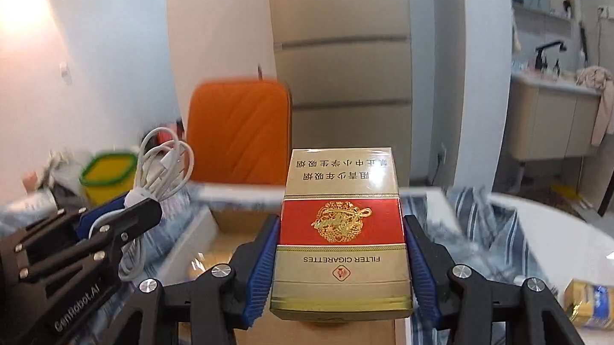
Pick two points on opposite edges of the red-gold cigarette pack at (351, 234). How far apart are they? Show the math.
True size ≈ 5.3 cm
Edges: (280, 235), (404, 234)
Size in the image = sqrt((404 - 280)^2 + (235 - 234)^2) = 124 px
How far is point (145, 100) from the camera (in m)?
2.422
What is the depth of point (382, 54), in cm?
91.1
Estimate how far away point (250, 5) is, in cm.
129.0
